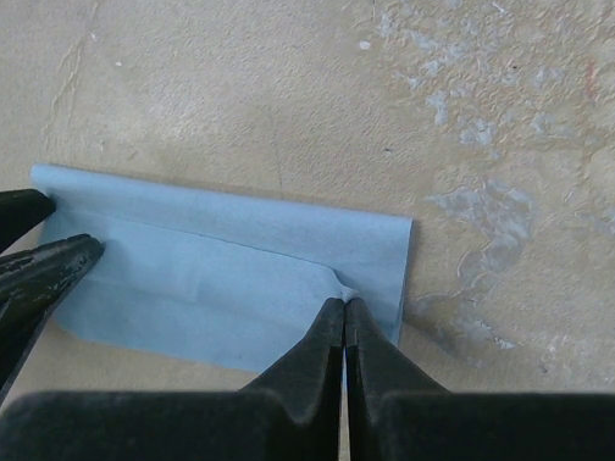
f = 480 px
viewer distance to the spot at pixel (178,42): 6.3 inches
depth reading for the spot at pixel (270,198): 6.3 inches
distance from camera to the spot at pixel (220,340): 6.9 inches
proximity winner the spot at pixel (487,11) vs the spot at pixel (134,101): the spot at pixel (487,11)
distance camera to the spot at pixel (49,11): 6.8 inches
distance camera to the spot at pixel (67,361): 7.8 inches
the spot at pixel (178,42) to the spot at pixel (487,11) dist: 3.8 inches
